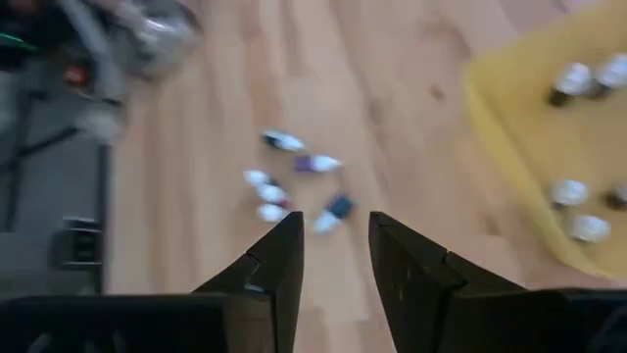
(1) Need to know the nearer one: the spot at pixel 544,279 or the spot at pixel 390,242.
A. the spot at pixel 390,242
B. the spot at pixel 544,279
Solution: A
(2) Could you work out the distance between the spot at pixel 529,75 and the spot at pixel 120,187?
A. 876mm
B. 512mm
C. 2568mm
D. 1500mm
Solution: B
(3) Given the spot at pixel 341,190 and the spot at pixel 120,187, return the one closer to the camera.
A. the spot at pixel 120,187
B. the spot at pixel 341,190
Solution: B
